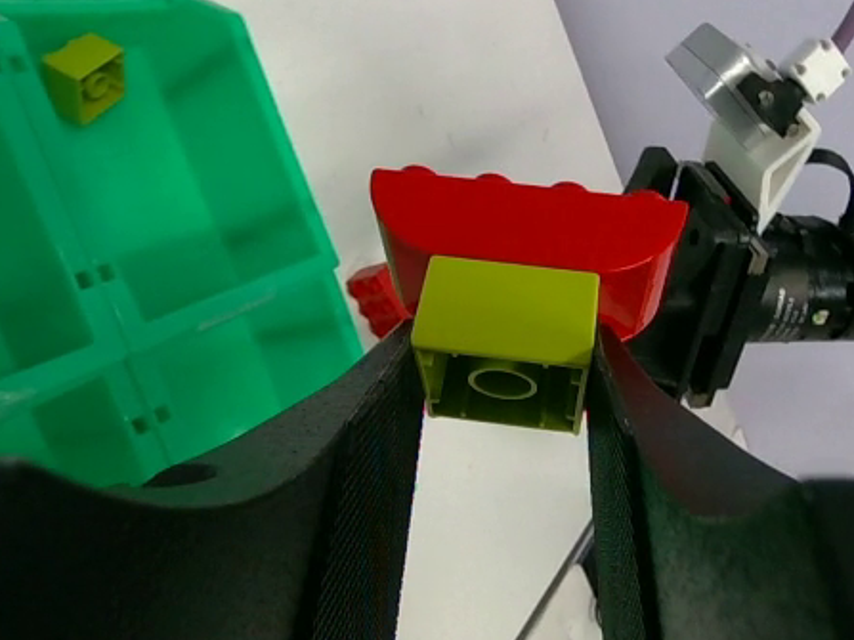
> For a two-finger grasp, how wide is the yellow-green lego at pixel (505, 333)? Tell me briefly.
I'd say 1.2 inches.
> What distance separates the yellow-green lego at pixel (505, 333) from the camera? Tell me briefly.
I'd estimate 5.1 inches.
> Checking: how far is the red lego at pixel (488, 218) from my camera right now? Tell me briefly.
5.6 inches, roughly.
